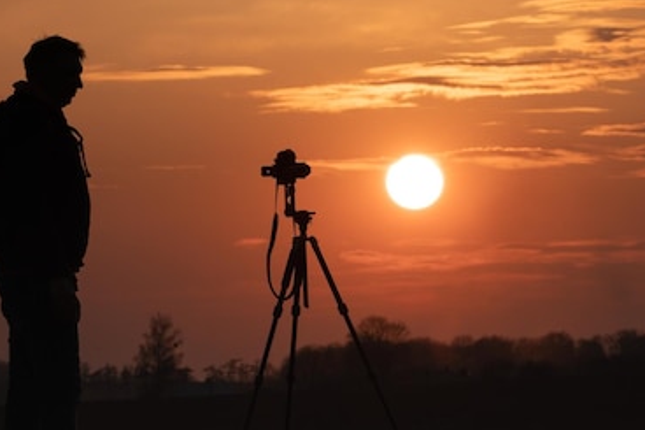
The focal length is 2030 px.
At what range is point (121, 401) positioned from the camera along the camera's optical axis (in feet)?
244

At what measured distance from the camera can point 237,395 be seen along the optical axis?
260 ft

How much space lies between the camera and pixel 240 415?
69896 millimetres

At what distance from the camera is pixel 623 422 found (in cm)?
5844

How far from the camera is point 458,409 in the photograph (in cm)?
6529

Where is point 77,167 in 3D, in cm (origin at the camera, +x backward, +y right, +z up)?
(-1043, -125, 24)

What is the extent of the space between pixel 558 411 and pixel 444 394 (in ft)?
27.4

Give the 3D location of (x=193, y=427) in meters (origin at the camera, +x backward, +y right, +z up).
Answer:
(-66.24, -4.19, -6.90)

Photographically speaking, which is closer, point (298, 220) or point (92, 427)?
point (298, 220)

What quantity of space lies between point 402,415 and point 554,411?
17.5 feet

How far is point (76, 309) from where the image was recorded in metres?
10.4

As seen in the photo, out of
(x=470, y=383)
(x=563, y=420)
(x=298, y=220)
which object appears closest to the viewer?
(x=298, y=220)

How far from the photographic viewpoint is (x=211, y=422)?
67.9 meters

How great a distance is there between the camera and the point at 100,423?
6769 cm

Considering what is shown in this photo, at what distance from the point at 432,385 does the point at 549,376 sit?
439cm

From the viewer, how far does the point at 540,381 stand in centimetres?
7115

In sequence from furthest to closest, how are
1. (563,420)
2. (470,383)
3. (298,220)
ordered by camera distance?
(470,383) → (563,420) → (298,220)

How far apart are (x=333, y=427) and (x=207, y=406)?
10.6 metres

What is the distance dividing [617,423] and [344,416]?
1137cm

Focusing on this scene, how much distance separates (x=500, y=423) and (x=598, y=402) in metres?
4.61

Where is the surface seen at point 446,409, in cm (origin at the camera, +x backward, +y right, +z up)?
(-6555, 399, -628)

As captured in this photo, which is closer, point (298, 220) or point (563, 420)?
point (298, 220)
